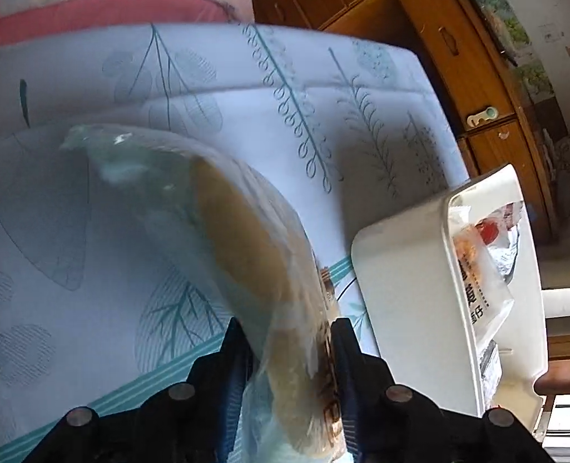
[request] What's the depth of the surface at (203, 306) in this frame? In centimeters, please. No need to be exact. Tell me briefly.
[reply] It's 16 centimetres away.
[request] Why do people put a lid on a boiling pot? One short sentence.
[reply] A lid keeps the heat in so the water boils faster.
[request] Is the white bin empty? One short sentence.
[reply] No, there are packets inside it.
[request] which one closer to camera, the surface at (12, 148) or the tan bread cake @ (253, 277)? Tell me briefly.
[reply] The tan bread cake @ (253, 277) is nearer.
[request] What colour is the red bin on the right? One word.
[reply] White
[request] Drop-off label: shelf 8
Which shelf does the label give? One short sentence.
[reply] The label gives shelf 8.
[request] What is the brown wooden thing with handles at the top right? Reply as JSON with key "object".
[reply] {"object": "drawers"}
